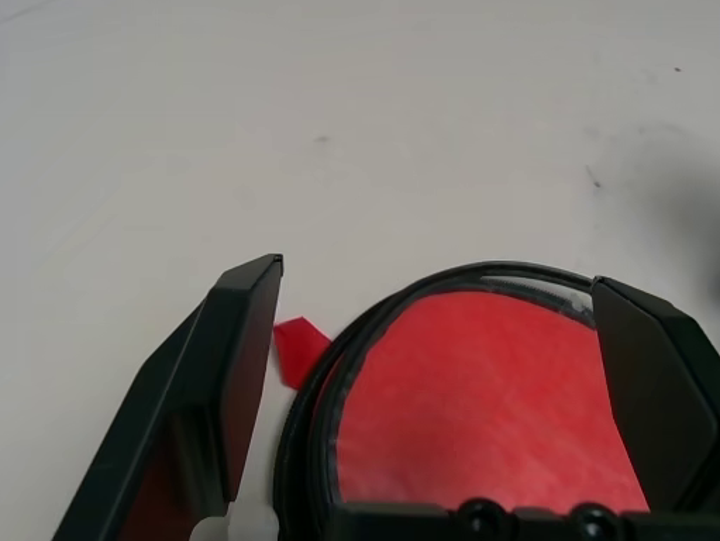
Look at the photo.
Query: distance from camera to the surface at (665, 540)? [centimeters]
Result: Maybe 5.8cm.
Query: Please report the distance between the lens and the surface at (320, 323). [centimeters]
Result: About 24.4cm.
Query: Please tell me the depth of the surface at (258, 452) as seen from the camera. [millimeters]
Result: Roughly 209mm.
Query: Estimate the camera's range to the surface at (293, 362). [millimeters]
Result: Depth: 227mm.
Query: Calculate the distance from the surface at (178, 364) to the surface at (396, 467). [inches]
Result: The distance is about 5.3in.
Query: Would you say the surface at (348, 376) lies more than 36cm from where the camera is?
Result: No
